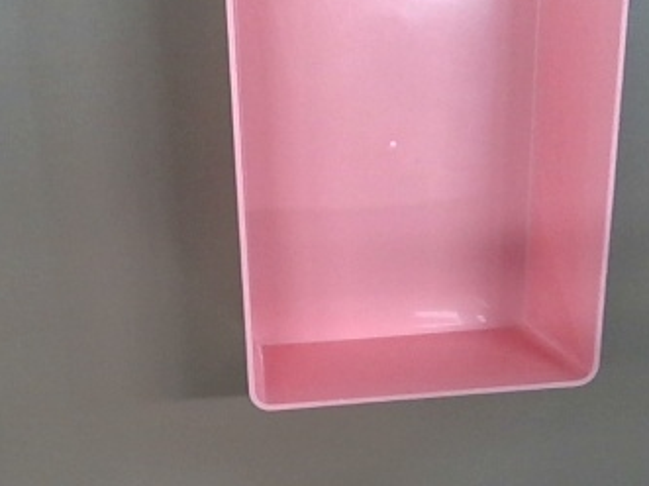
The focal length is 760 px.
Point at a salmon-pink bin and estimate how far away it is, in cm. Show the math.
Position in the image: (428, 26)
Opposite edges: (236, 150), (616, 129)
Span in the image = √((616 - 236)² + (150 - 129)²) = 381 px
Real span ≈ 25.5 cm
Depth = focal length · real span / span in the image = 760 · 25.5 / 381 = 50.9 cm
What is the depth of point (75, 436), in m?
0.63
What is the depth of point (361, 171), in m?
0.57
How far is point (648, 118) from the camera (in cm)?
57.2
